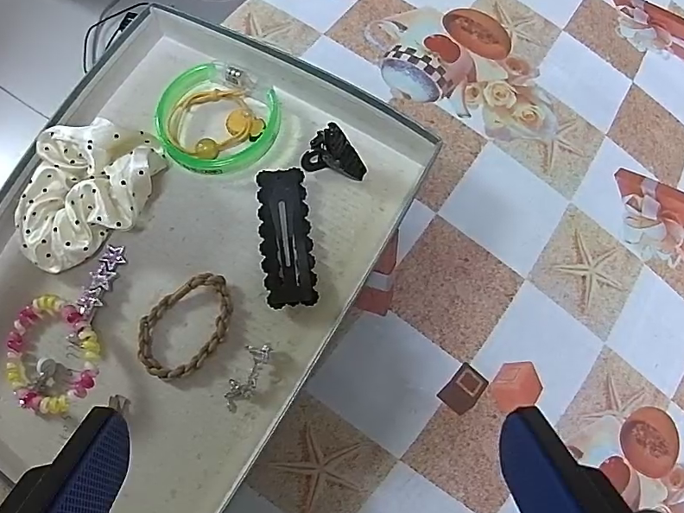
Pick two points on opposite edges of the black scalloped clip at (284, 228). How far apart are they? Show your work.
True size ≈ 8.1 cm
Edge pixels: (278, 170), (293, 305)
Size in pixels = √((293 - 278)² + (305 - 170)²) = 136 px
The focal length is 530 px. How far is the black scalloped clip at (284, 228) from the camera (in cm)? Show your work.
Depth = focal length · true size / size in pixels = 530 · 8.1 / 136 = 31.6 cm
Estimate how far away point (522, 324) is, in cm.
30.0
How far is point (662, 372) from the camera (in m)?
0.291
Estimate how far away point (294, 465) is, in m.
0.284
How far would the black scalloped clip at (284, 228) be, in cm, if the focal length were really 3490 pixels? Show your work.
Depth = focal length · true size / size in pixels = 3490 · 8.1 / 136 = 207.9 cm
